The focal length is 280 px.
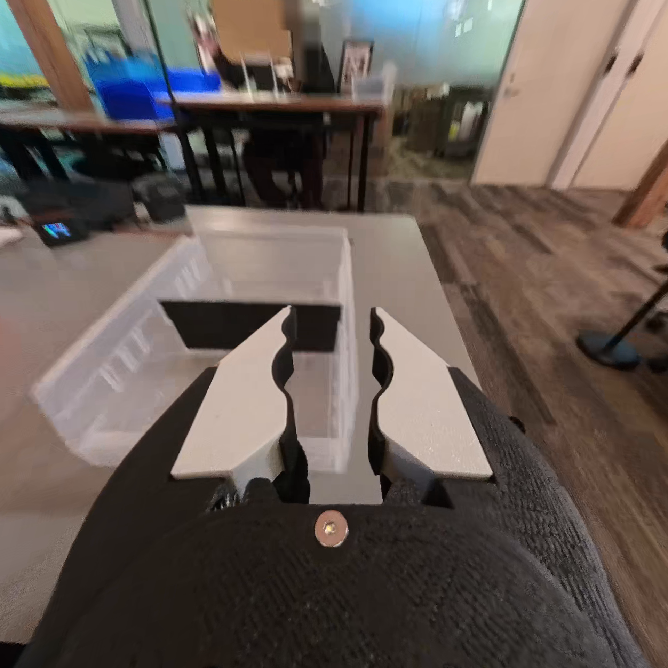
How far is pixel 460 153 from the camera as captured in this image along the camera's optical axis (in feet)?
11.580

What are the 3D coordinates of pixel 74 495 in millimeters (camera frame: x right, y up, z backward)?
(-212, -132, -229)

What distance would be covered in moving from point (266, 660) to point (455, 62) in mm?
4251

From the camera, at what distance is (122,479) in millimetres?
62

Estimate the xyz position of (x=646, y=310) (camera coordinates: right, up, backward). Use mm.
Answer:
(1329, 101, -1192)

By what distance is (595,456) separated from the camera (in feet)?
3.241

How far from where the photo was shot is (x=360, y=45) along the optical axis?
6.652ft

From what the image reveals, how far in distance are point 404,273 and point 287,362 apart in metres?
0.440

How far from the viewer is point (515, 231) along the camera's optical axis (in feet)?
8.113

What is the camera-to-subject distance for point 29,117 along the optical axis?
5.507 ft

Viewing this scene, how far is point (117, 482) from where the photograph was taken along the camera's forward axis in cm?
6.2

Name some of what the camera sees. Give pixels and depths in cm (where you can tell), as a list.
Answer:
- black divider (224, 321): 31.0 cm
- clear plastic bin (119, 347)

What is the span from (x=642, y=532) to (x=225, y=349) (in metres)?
1.275

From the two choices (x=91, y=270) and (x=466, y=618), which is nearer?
(x=466, y=618)

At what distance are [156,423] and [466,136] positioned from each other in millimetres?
4431

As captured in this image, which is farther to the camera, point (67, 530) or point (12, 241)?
point (12, 241)

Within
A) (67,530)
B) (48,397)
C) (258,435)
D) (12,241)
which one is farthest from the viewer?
(12,241)

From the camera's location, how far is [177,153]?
10.282 feet
